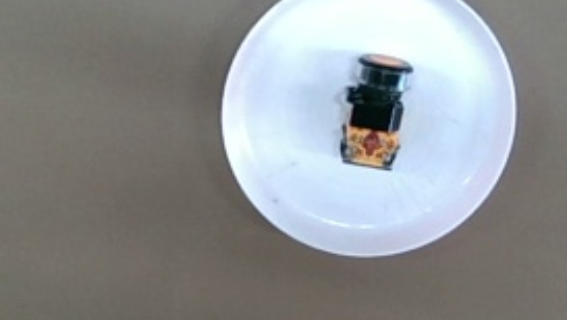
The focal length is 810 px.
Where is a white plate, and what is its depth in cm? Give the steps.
Pixel: (295, 65)
Opposite edges: (223, 113), (514, 113)
Size in the image = 514 - 223 = 291 px
Physical size ≈ 18.3 cm
Distance from the camera = focal length · physical size / size in the image = 810 · 18.3 / 291 = 50.9 cm
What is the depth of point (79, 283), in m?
0.566
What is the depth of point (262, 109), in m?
0.520
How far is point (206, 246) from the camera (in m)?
0.554
